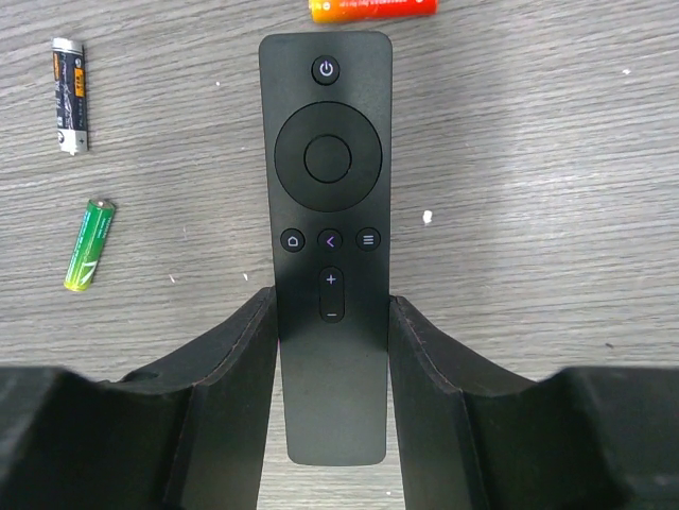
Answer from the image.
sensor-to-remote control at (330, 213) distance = 12.7 cm
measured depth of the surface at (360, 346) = 14.2 cm
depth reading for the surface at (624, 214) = 15.1 cm
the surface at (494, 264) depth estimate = 16.2 cm
